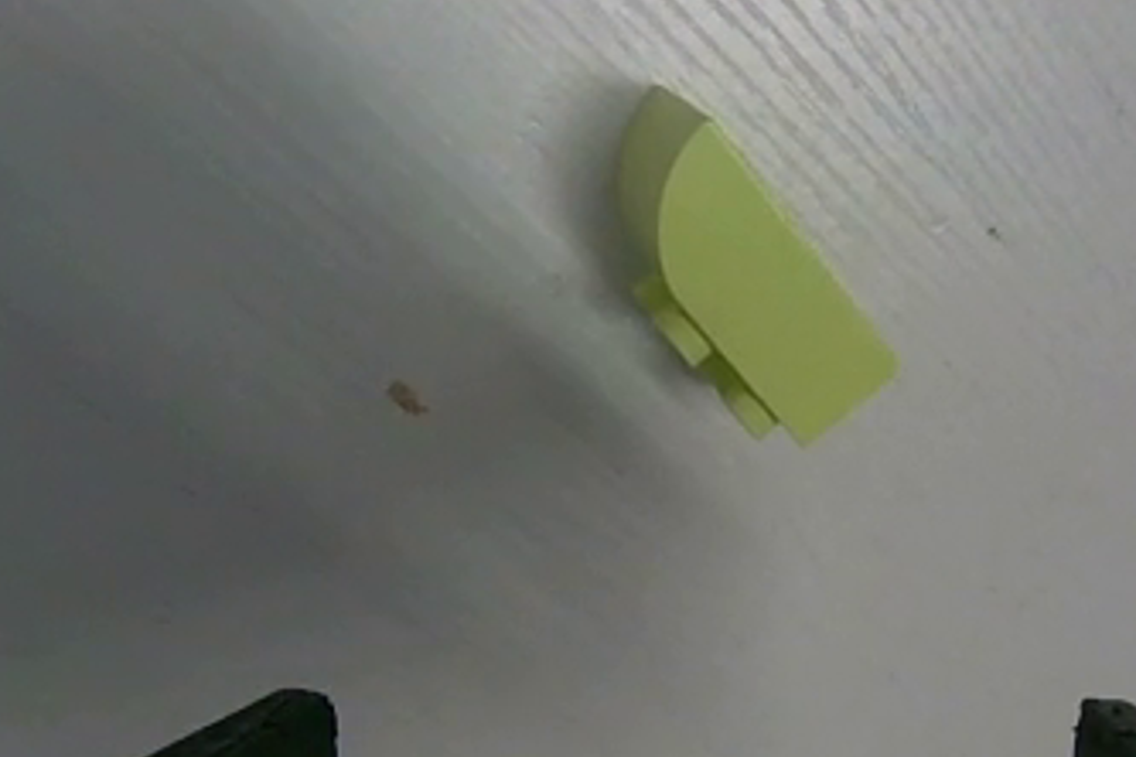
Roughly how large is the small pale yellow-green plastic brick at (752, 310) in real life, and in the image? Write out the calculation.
Physical span ~ 5.1 cm
Endpoints: (625, 146), (838, 421)
Apparent span = sqrt((838 - 625)**2 + (421 - 146)**2) = 348 px
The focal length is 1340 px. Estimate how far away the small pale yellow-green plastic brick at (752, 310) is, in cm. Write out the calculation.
Distance = focal length * physical span / apparent span = 1340 * 5.1 / 348 = 19.6 cm
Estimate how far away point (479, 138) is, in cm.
19.8
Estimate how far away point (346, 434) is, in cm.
21.2
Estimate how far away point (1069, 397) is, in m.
0.246
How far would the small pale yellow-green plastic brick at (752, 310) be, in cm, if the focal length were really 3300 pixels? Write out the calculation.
Distance = focal length * physical span / apparent span = 3300 * 5.1 / 348 = 48.4 cm
